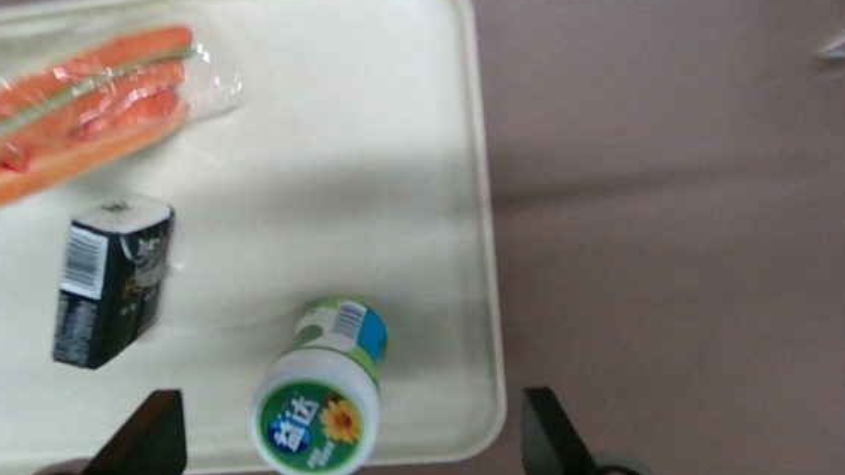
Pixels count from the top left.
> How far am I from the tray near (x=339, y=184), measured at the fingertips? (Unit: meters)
0.159 meters away.
